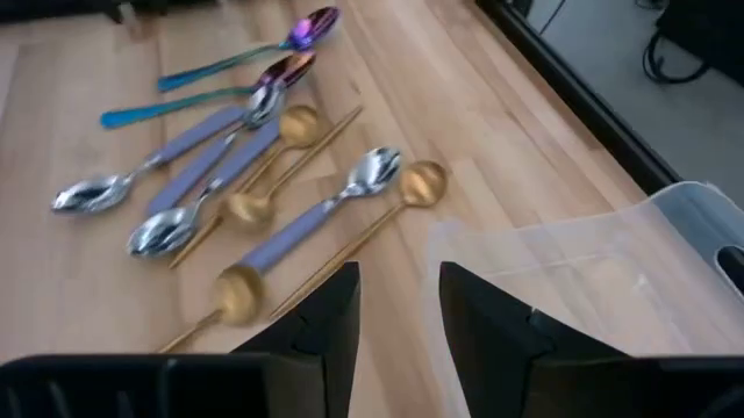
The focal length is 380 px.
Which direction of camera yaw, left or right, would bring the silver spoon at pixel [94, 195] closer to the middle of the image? left
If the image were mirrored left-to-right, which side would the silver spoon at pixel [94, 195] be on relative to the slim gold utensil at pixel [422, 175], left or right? right
